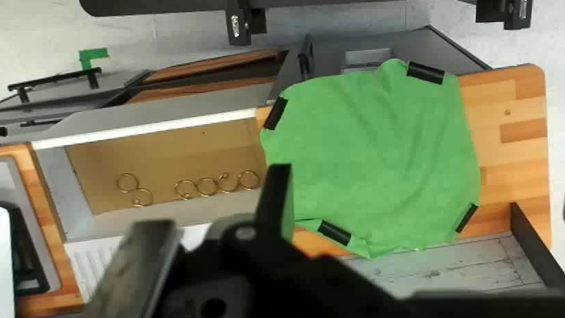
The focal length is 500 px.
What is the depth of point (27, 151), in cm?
72.7
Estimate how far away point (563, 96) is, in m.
1.348
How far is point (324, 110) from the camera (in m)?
0.698
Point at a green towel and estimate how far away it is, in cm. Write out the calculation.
Pixel: (372, 137)
Edge pixels: (350, 74), (393, 250)
Size in pixels = √((393 − 350)² + (250 − 74)²) = 181 px
Actual size ≈ 27.5 cm
Distance = focal length × actual size ÷ size in pixels = 500 × 27.5 ÷ 181 = 76.0 cm
